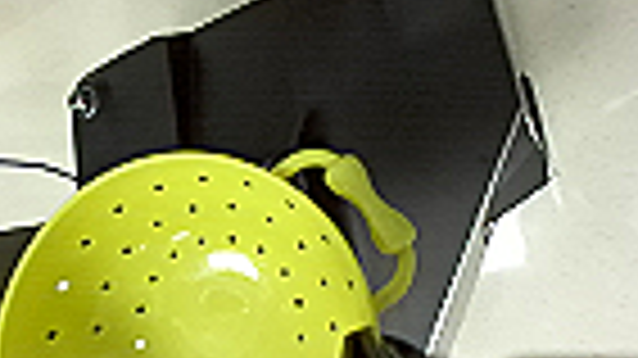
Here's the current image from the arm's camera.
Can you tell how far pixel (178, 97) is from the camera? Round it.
58cm

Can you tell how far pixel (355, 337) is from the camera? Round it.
11cm

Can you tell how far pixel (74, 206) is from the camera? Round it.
13cm

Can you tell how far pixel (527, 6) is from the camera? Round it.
63cm

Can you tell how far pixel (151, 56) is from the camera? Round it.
60cm

